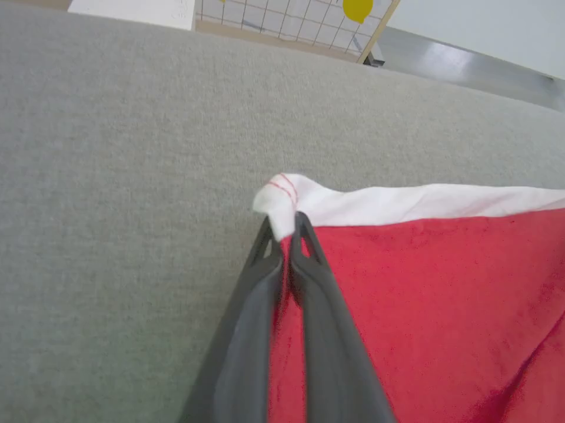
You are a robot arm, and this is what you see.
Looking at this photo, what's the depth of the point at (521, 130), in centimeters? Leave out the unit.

32

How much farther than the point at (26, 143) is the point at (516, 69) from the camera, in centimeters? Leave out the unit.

100

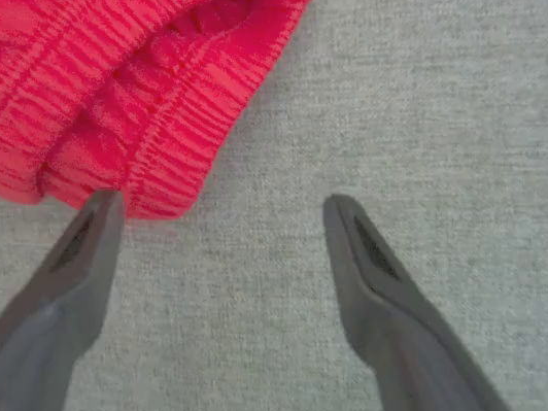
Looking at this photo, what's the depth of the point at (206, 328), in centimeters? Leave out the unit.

15

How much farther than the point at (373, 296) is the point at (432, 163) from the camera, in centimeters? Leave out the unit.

5

